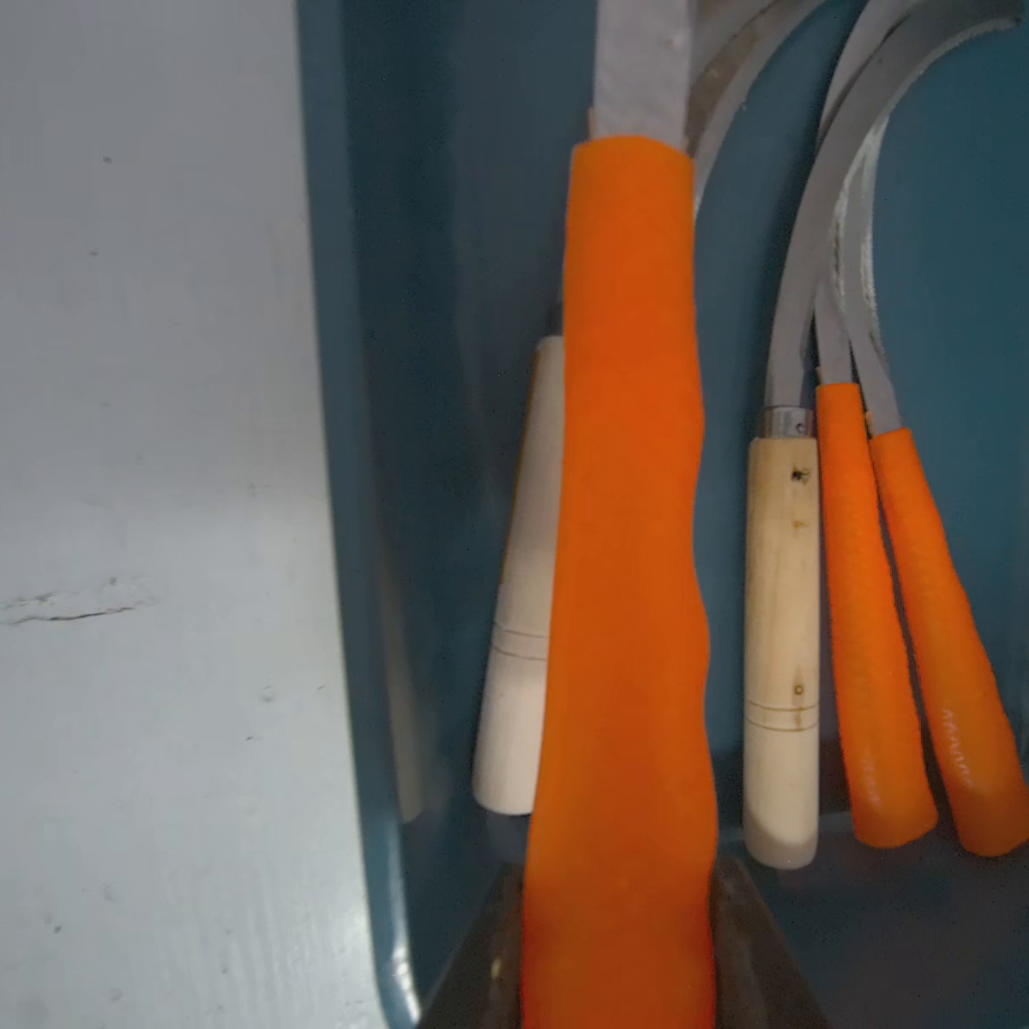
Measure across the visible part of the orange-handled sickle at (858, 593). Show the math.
Physical size ~ 14.6 cm
Edge pixels: (825, 384), (899, 845)
Size in pixels = sqrt((899 - 825)**2 + (845 - 384)**2) = 467 px
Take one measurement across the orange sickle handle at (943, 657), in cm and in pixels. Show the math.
Physical size ~ 14.0 cm
Edge pixels: (873, 440), (1007, 851)
Size in pixels = sqrt((1007 - 873)**2 + (851 - 440)**2) = 432 px
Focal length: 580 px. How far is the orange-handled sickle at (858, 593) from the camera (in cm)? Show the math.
Distance = focal length * physical size / size in pixels = 580 * 14.6 / 467 = 18.1 cm
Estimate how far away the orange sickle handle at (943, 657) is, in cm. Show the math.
Distance = focal length * physical size / size in pixels = 580 * 14.0 / 432 = 18.8 cm
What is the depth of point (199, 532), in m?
0.165
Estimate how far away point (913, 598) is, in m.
0.195
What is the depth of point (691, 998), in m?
0.075
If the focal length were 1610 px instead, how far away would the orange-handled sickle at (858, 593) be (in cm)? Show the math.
Distance = focal length * physical size / size in pixels = 1610 * 14.6 / 467 = 50.3 cm
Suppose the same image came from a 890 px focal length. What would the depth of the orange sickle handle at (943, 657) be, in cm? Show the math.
Distance = focal length * physical size / size in pixels = 890 * 14.0 / 432 = 28.8 cm
